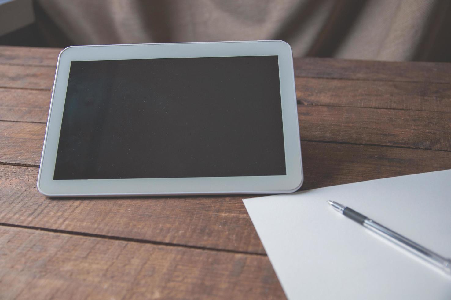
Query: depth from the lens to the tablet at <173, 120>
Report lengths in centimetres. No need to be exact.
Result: 52 cm
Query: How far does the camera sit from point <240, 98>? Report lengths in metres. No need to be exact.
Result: 0.53 m
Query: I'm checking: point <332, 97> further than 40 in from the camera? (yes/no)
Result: no
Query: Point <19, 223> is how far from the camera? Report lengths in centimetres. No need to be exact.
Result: 50 cm
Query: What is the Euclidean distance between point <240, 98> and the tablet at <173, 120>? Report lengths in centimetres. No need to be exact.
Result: 7 cm
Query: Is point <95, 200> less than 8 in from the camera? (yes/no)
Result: no
